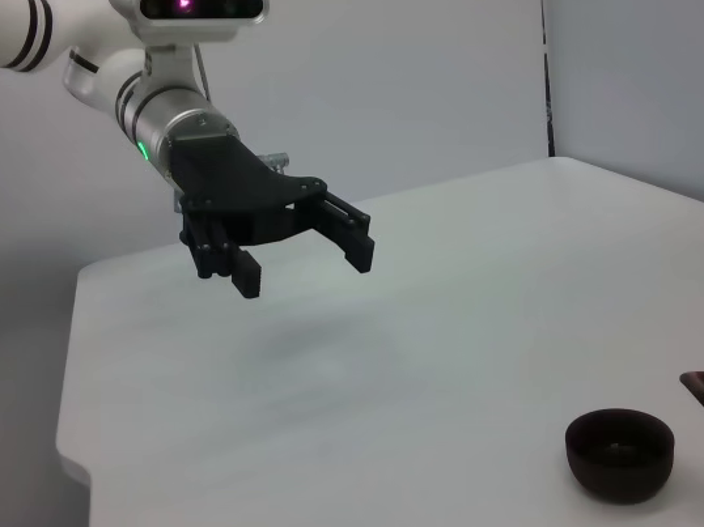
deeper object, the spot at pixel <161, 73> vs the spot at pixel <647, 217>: the spot at pixel <647, 217>
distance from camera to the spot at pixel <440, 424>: 18.6 in
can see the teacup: yes
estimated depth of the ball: no ball in this image
